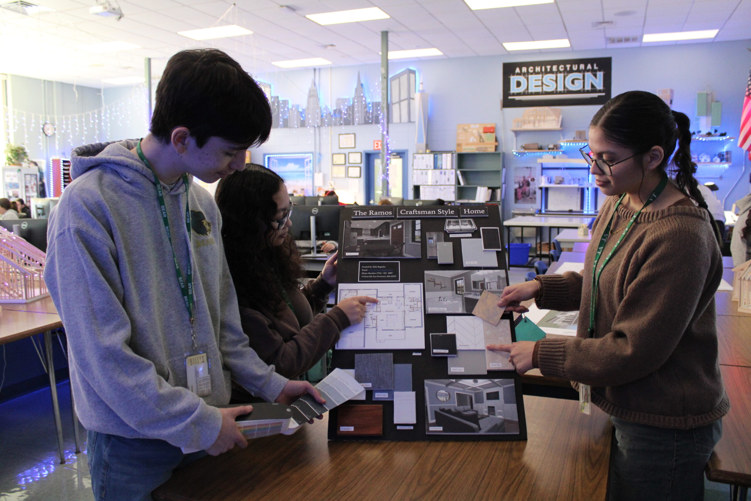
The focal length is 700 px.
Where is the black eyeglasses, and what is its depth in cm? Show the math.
Location: (602, 163)
Edges: (584, 159), (645, 152)
Size in the image = √((645 - 584)² + (159 - 152)²) = 61 px
Real size ≈ 14.2 cm
Depth = focal length · real size / size in the image = 700 · 14.2 / 61 = 163.0 cm
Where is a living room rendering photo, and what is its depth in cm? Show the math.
Location: (471, 406)
Edges: (426, 405), (516, 408)
Size in the image = √((516 - 426)² + (408 - 405)²) = 90 px
Real size ≈ 22.0 cm
Depth = focal length · real size / size in the image = 700 · 22.0 / 90 = 171.1 cm
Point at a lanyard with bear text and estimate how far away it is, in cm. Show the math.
Location: (166, 221)
Edges: (142, 140), (194, 348)
Size in the image = √((194 - 142)² + (348 - 140)²) = 214 px
Real size ≈ 46.6 cm
Depth = focal length · real size / size in the image = 700 · 46.6 / 214 = 152.4 cm
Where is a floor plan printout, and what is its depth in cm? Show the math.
Location: (386, 317)
Edges: (342, 331), (423, 311)
Size in the image = √((423 - 342)² + (331 - 311)²) = 83 px
Real size ≈ 21.7 cm
Depth = focal length · real size / size in the image = 700 · 21.7 / 83 = 183.0 cm
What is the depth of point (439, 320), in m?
1.79
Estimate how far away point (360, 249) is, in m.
1.91
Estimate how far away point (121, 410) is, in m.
1.35
